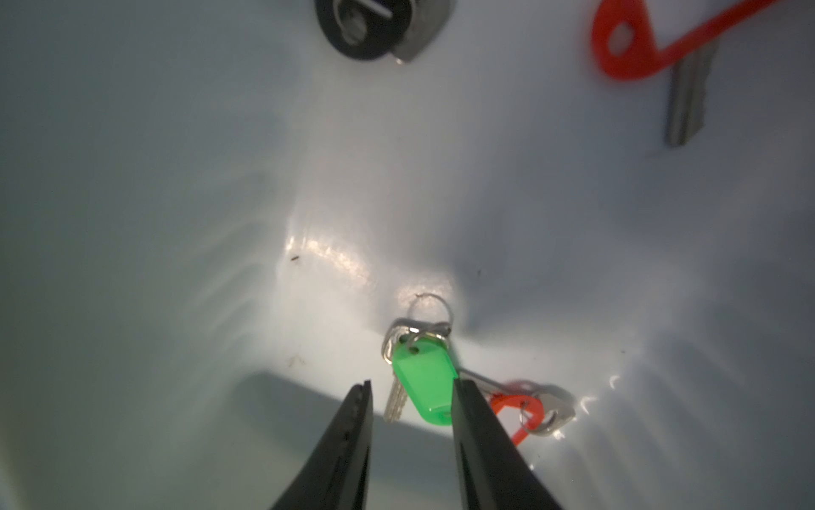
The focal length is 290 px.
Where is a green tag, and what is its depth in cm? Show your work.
Pixel: (422, 365)
Edges: (407, 392), (453, 365)
Size in pixels = sqrt((453 - 407)^2 + (392 - 365)^2) = 53 px
True size ≈ 2.0 cm
Distance = focal length * true size / size in pixels = 290 * 2.0 / 53 = 10.9 cm
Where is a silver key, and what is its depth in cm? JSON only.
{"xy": [692, 69], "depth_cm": 7.0}
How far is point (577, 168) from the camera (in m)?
0.081
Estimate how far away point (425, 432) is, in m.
0.130
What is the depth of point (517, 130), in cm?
7.8
